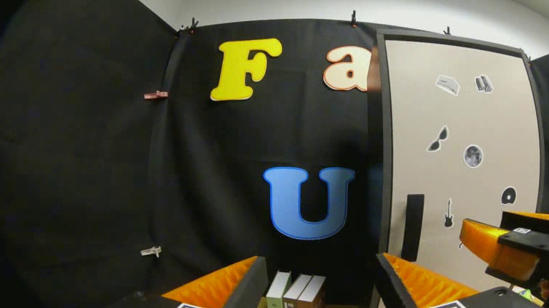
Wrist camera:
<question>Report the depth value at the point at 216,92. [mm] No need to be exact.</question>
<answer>927 mm</answer>
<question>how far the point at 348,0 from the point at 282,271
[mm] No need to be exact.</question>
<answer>1538 mm</answer>
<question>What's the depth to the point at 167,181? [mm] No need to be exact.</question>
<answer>892 mm</answer>
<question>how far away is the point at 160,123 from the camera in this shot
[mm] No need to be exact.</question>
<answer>895 mm</answer>
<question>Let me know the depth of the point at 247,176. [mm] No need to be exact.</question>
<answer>908 mm</answer>
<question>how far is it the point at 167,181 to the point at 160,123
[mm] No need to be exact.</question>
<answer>271 mm</answer>
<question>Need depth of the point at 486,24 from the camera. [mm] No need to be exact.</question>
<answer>705 mm</answer>
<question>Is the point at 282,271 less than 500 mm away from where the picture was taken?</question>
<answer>No</answer>
